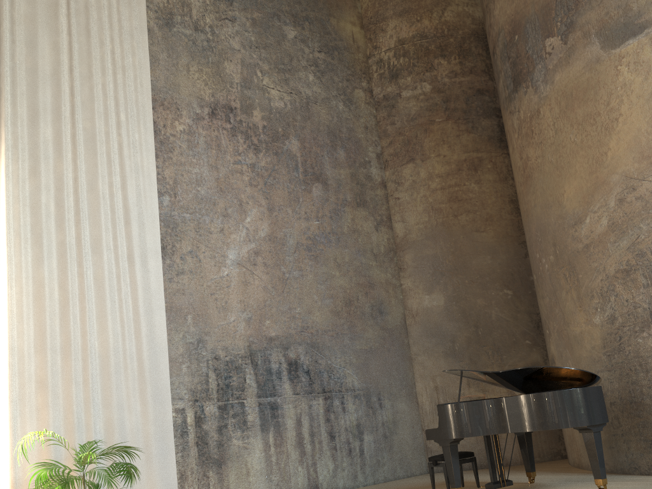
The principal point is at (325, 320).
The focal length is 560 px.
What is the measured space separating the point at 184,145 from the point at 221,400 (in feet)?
10.9

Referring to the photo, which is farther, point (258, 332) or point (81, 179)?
point (258, 332)

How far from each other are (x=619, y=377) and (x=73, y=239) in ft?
19.8

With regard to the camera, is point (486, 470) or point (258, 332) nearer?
point (258, 332)

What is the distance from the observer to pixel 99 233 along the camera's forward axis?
20.3ft

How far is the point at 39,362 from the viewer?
556 cm

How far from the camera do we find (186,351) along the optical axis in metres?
6.64

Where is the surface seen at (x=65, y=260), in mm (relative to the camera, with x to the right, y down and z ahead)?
(-2738, -632, 5891)

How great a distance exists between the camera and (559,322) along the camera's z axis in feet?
22.9

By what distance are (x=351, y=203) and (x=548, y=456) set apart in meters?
4.79

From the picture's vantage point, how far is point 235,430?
678cm

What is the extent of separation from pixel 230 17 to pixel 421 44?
3277mm

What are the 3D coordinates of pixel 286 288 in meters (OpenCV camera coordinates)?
(-0.55, -0.43, 7.67)

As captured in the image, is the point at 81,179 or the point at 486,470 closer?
the point at 81,179

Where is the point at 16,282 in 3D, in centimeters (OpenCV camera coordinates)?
(-310, -38, 561)

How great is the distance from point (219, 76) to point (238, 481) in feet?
17.9

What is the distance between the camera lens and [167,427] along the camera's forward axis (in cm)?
619

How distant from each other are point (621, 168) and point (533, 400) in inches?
109

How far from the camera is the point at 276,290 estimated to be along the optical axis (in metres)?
7.56

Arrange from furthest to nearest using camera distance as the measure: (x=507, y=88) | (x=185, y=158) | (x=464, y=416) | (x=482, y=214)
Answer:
(x=482, y=214), (x=507, y=88), (x=185, y=158), (x=464, y=416)

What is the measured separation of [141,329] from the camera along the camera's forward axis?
20.4 ft

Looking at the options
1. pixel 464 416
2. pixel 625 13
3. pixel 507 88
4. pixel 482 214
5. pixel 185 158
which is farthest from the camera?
pixel 482 214

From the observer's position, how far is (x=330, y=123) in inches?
348
